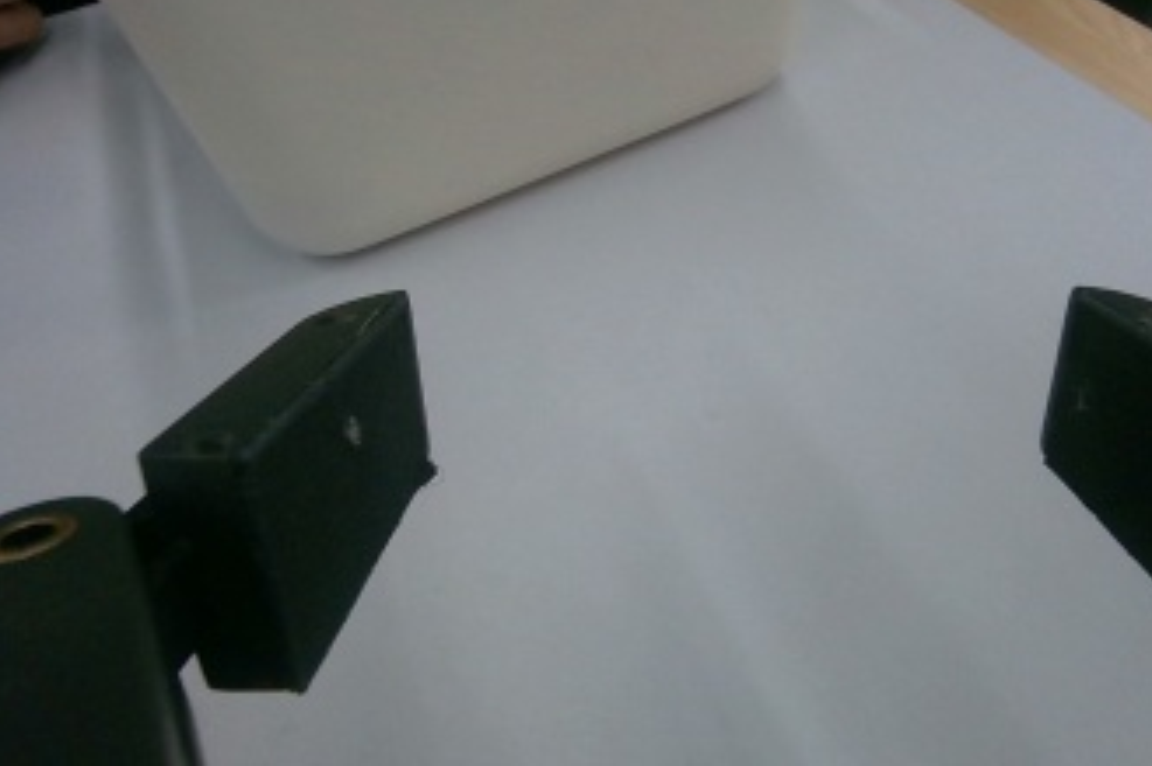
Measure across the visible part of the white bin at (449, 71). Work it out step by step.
True size: about 22.8 cm
Edge pixels: (162, 90), (761, 90)
Size in pixels = 761 - 162 = 599 px
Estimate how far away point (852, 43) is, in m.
0.39
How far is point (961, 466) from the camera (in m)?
0.24
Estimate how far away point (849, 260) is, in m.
0.29
